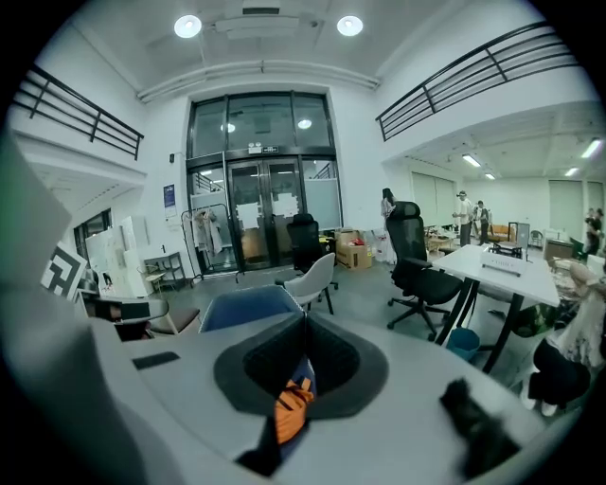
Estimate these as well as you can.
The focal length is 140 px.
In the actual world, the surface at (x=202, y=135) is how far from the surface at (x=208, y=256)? approx 2.95m
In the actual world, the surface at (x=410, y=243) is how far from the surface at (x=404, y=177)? approx 3.33m
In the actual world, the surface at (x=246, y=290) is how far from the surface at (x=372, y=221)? approx 3.38m
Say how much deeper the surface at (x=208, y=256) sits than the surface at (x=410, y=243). Around 1.82m deeper.
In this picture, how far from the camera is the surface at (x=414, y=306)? Roughly 1.16m from the viewpoint.
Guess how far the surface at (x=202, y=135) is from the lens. The camera is 2.51m from the surface at (x=202, y=135).
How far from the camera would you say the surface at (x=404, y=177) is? Estimated at 3.38m.
